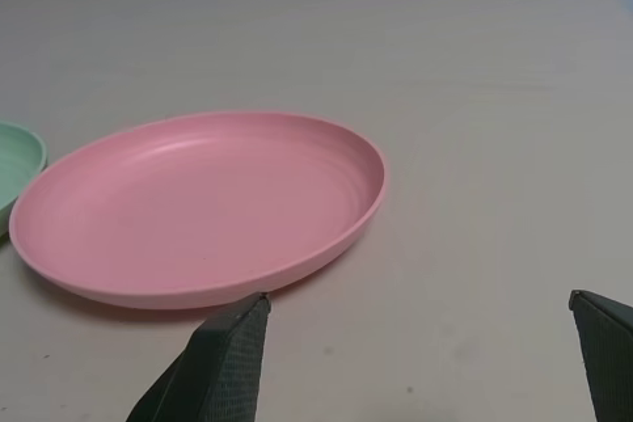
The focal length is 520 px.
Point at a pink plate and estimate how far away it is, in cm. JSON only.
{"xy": [199, 210], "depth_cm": 28.8}
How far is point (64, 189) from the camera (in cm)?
28.9
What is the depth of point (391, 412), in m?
0.196
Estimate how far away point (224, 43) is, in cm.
51.3
